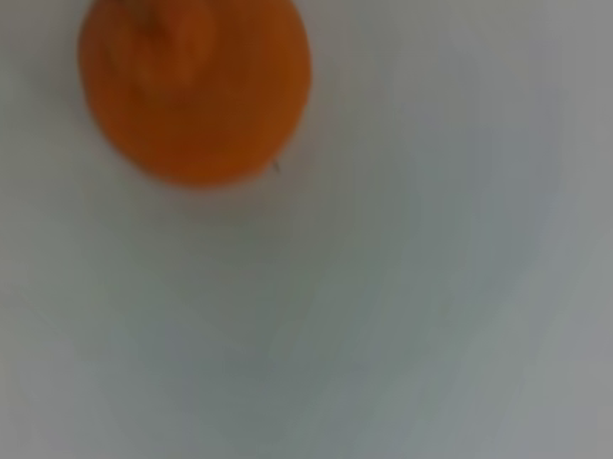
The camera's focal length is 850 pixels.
d_depth(the spot at pixel column 596, row 66, the spot at pixel column 202, row 95) - 8 centimeters
measured depth of the spot at pixel column 135, row 145 - 28 centimeters
closer to camera (the spot at pixel column 175, row 30 vs the spot at pixel column 262, row 257) - the spot at pixel column 175, row 30
depth reading for the spot at pixel column 22, row 36 - 35 centimeters
the spot at pixel column 343, row 182 depth value - 34 centimeters
d(the spot at pixel column 175, row 30, the spot at pixel column 596, row 66) - 18 centimeters
